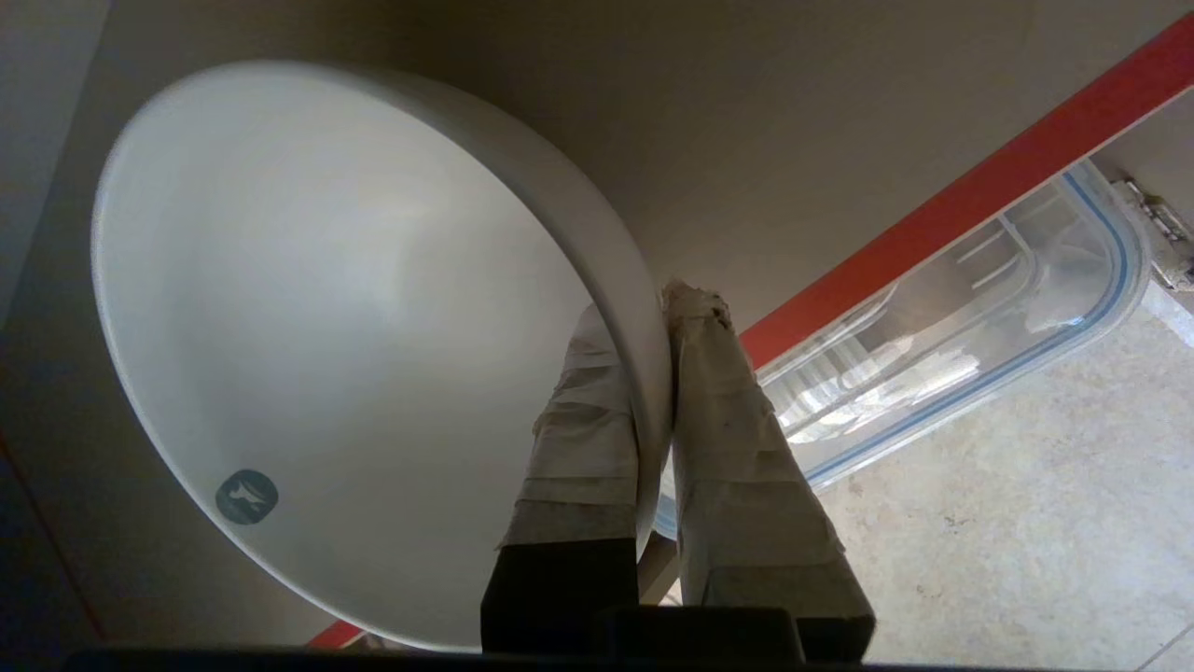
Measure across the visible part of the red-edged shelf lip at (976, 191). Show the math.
True span ≈ 1.0 cm
Edge pixels: (964, 174), (993, 215)
Span in the image = √((993 - 964)² + (215 - 174)²) = 50 px
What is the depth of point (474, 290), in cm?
15.5
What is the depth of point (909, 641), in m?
0.610
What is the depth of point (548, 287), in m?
0.150
